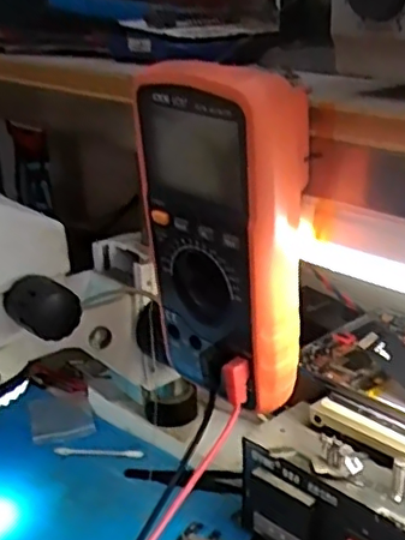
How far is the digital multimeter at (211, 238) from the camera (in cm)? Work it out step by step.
Endpoints: (250, 66), (250, 409)
Physical size ≈ 18.1 cm
Size in pixels = 409 - 66 = 343 px
Focal length ≈ 710 px
Depth = focal length × physical size / size in pixels = 710 × 18.1 / 343 = 37.5 cm
